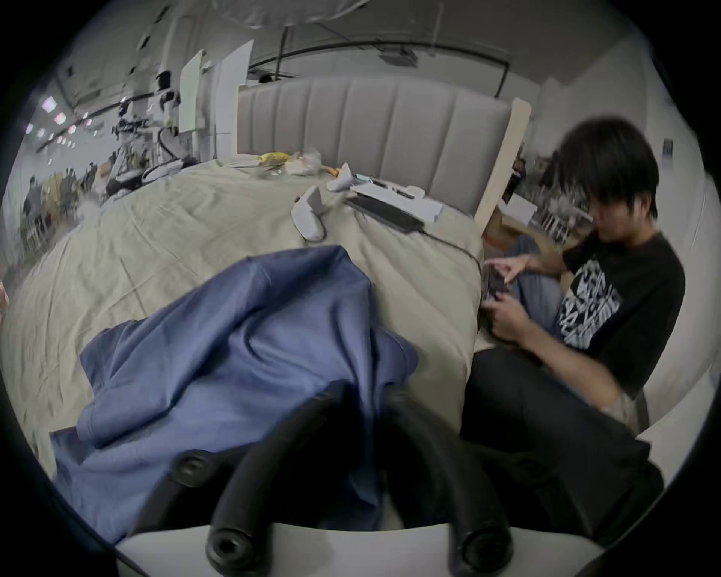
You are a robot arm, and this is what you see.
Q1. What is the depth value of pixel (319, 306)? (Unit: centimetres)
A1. About 15 centimetres.

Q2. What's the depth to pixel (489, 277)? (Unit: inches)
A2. Depth: 21 inches.

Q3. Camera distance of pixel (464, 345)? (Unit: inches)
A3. Looks like 8 inches.

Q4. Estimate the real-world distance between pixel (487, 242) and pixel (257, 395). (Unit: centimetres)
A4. Estimated: 203 centimetres.

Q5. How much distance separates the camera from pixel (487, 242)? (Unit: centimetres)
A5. The depth is 167 centimetres.

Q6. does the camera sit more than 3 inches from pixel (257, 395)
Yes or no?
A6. Yes.

